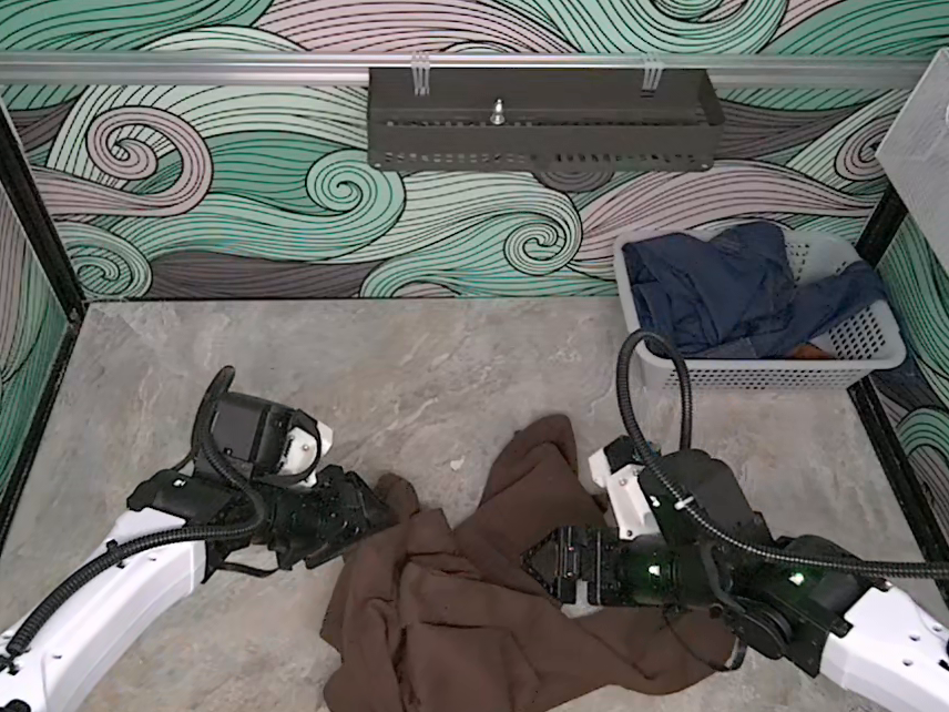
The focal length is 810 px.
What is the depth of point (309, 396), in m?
1.135
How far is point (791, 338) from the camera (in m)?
1.142
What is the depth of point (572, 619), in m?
0.891
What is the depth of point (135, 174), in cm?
112.2
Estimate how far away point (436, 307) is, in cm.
126.2
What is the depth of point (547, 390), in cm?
114.2
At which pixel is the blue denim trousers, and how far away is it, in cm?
(734, 292), 114.9 cm
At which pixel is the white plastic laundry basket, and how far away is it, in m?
(717, 306), 1.138 m
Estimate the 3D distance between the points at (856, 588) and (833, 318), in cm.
72.9
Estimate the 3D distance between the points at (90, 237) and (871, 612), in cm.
110.1
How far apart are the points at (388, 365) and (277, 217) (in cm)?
27.3
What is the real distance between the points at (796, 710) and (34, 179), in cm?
115.5
